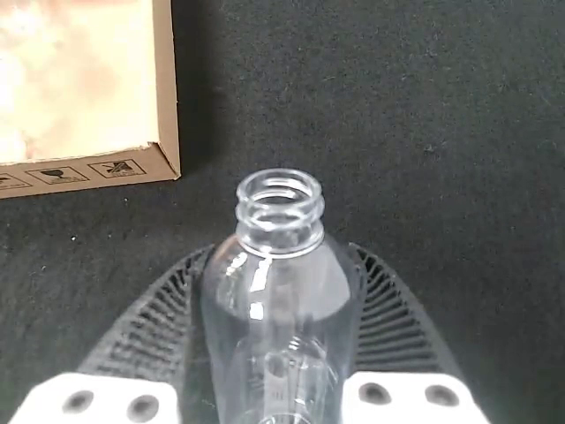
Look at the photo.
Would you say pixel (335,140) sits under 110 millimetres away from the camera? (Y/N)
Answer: N
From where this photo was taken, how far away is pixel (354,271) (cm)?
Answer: 13.2 centimetres.
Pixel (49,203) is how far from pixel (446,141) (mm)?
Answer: Best guess: 241 millimetres.
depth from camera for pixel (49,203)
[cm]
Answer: Pixel (49,203) sits about 23.7 centimetres away.
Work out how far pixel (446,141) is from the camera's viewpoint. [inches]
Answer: Roughly 9.7 inches.
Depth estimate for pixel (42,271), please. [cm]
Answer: It's about 22.7 centimetres away.
